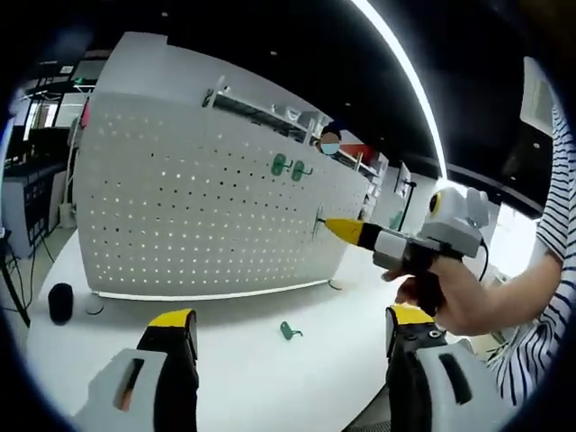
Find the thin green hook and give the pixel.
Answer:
[319,222]

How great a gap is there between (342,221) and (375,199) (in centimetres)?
487.5

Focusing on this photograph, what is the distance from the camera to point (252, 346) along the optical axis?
0.295 metres

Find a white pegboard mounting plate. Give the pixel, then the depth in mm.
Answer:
(207, 207), 313 mm

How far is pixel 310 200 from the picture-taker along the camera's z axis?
44.8 centimetres

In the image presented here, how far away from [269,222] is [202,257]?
15.8 centimetres

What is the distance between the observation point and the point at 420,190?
14.921 ft

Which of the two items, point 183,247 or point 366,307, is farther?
point 366,307

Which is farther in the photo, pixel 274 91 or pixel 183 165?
pixel 274 91

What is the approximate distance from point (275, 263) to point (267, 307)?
0.363 feet

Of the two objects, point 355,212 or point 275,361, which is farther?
point 355,212

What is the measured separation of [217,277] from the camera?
37.4 cm

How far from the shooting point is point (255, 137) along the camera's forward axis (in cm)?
31.5

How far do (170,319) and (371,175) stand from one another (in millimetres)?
4974

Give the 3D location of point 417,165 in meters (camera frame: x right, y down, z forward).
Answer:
(3.645, -1.616, 4.387)

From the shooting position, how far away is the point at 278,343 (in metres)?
0.319

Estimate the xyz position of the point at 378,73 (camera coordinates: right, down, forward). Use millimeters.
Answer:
(1274, -2124, 1885)

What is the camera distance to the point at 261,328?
34.8cm

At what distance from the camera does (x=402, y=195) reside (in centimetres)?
203.5
